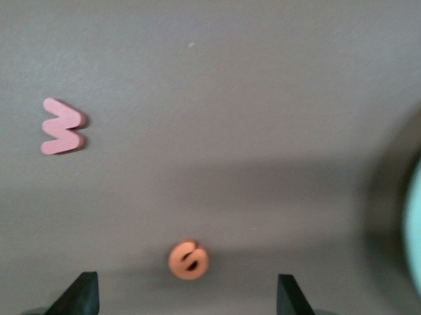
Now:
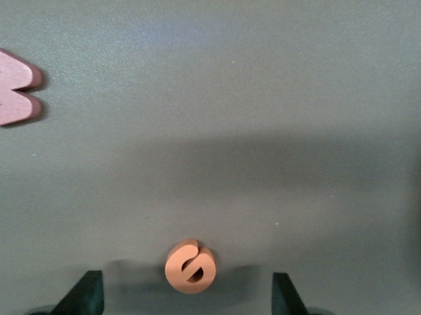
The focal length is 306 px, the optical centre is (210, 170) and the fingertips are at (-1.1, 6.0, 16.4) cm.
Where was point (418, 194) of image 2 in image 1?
[360, 207]
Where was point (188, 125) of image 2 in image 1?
[190, 154]
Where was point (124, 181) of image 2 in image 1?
[141, 195]
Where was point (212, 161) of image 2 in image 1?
[207, 181]
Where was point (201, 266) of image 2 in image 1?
[196, 259]
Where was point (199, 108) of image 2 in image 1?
[198, 143]
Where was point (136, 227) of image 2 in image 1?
[148, 228]
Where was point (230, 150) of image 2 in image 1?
[222, 173]
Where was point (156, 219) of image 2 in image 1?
[163, 223]
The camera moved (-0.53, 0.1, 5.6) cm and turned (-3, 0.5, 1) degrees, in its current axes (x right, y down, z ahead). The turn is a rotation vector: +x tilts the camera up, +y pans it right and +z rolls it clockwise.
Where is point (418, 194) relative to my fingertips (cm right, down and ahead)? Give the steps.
Same point in image 1: (360, 207)
Lens distortion: small
Without the rotation = (360, 207) rotated by (3, -0.5, -1) degrees = (356, 188)
Shift in x = 356 - 418 = -62 px
Pixels from centre = 356 - 210 = 146 px
Depth = (focal length * move right - pixels from centre * move ahead) / shift = (306 * (-0.53) - 146 * 5.6) / (-62) = (-162.18 - 817.6) / (-62) = -979.78 / (-62) = 15.8 cm
Right of the camera ≈ 10.9 cm
Down from the camera ≈ 1.2 cm
From the fingertips = (right, down, depth) - fingertips = (10.9, 1.2, 15.8) - (-1.1, 6.0, 16.4) = (12.0, -4.8, -0.6) cm
Would closing now pinch that exact spot? no
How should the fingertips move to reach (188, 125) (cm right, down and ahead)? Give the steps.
Same point in image 1: (190, 154)
Lens distortion: small, but the parallax is too slight for a reliable depth
Depth by eye ≈ 14.7 cm
Right of the camera = (x - centre x) * depth / focal length = (188 - 210) * 14.7 / 306 = -1.1 cm
Down from the camera = (y - centre y) * depth / focal length = (125 - 170) * 14.7 / 306 = -2.2 cm
From the fingertips = (right, down, depth) - fingertips = (-1.1, -2.2, 14.7) - (-1.1, 6.0, 16.4) = (0.0, -8.2, -1.7) cm
Would closing now pinch that exact spot? no
